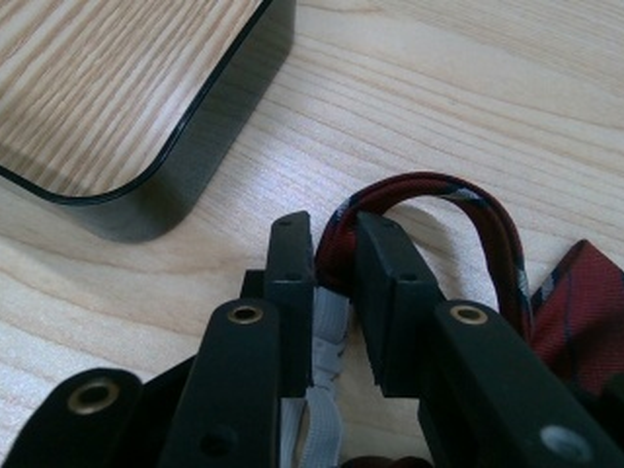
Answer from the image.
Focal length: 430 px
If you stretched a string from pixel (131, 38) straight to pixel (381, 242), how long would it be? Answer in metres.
0.102
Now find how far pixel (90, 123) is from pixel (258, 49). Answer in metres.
0.052
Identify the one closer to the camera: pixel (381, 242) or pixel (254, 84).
pixel (381, 242)
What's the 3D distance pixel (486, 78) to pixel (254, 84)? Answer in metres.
0.075
